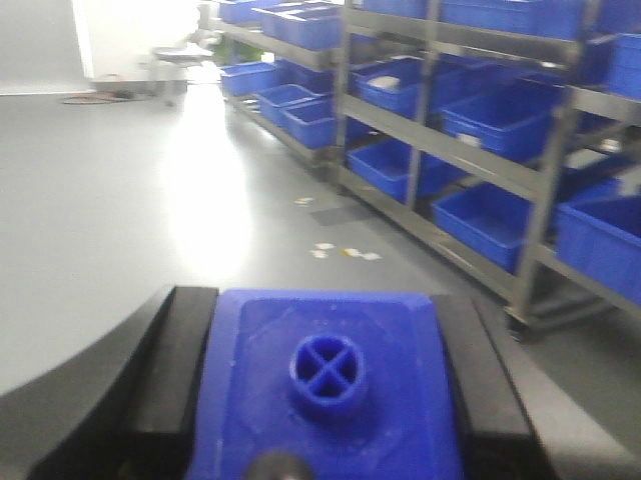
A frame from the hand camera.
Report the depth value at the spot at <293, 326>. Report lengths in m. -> about 0.094 m
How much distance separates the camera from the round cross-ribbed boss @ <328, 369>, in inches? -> about 3.3 in
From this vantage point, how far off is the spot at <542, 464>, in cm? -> about 7.0 cm
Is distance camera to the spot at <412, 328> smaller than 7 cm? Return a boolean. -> false
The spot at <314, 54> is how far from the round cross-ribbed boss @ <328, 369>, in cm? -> about 264.6 cm
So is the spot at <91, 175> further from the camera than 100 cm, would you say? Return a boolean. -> true
